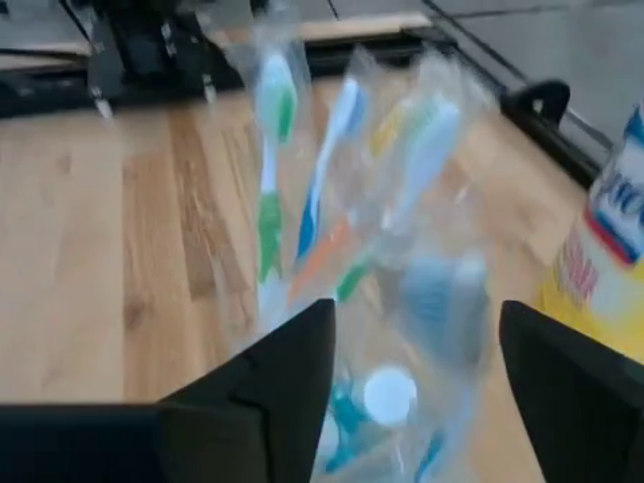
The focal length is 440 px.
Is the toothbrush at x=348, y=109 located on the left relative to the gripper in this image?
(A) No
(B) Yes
(B) Yes
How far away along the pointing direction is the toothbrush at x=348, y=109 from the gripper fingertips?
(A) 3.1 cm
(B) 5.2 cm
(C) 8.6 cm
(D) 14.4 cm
(D) 14.4 cm
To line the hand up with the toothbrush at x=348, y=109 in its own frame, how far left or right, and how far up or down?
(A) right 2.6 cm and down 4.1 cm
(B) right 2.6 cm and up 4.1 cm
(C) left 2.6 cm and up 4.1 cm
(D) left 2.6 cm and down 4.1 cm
(C) left 2.6 cm and up 4.1 cm
